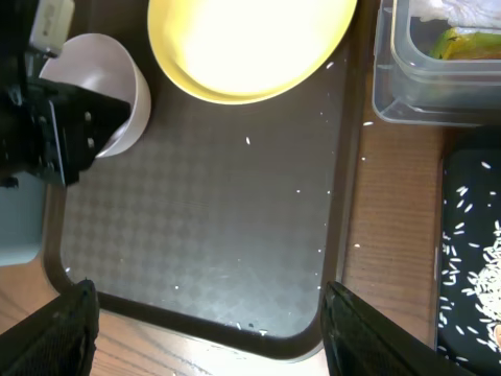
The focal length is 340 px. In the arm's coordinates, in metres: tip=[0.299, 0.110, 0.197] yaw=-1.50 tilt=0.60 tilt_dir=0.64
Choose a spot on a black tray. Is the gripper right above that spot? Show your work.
Black tray: at (203, 261)
Spot straight below the gripper: (291, 244)
Error right in the image ≈ -0.082 m
Error up in the image ≈ -0.019 m
Image right, in the arm's axes = (cos(yaw), sin(yaw)) = (cos(-1.50), sin(-1.50)) = (0.071, -0.997)
Image up, in the arm's axes = (-sin(yaw), cos(yaw)) = (0.997, 0.071)
Move = error right * image right + error up * image up = -0.082 * (0.071, -0.997) + (-0.019) * (0.997, 0.071) = (-0.025, 0.080) m
New position = tip + move = (0.299, 0.110) + (-0.025, 0.080) = (0.274, 0.190) m
Length of the move = sqrt((-0.025)^2 + 0.080^2) = 0.084 m
Lined up (within 0.02 m)? 0.084 >= 0.02, so no
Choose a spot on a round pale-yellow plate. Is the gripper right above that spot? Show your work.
Round pale-yellow plate: at (240, 48)
Spot straight below the gripper: (291, 244)
Error right in the image ≈ -0.043 m
Error up in the image ≈ 0.174 m
Image right, in the arm's axes = (cos(yaw), sin(yaw)) = (cos(-1.50), sin(-1.50)) = (0.071, -0.997)
Image up, in the arm's axes = (-sin(yaw), cos(yaw)) = (0.997, 0.071)
Move = error right * image right + error up * image up = -0.043 * (0.071, -0.997) + 0.174 * (0.997, 0.071) = (0.170, 0.055) m
New position = tip + move = (0.299, 0.110) + (0.170, 0.055) = (0.469, 0.165) m
Length of the move = sqrt(0.170^2 + 0.055^2) = 0.179 m
Lined up (within 0.02 m)? 0.179 >= 0.02, so no
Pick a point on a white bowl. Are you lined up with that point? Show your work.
White bowl: at (94, 66)
Spot straight below the gripper: (291, 244)
Error right in the image ≈ -0.200 m
Error up in the image ≈ 0.180 m
Image right, in the arm's axes = (cos(yaw), sin(yaw)) = (cos(-1.50), sin(-1.50)) = (0.071, -0.997)
Image up, in the arm's axes = (-sin(yaw), cos(yaw)) = (0.997, 0.071)
Move = error right * image right + error up * image up = -0.200 * (0.071, -0.997) + 0.180 * (0.997, 0.071) = (0.165, 0.212) m
New position = tip + move = (0.299, 0.110) + (0.165, 0.212) = (0.464, 0.322) m
Length of the move = sqrt(0.165^2 + 0.212^2) = 0.269 m
Lined up (within 0.02 m)? 0.269 >= 0.02, so no
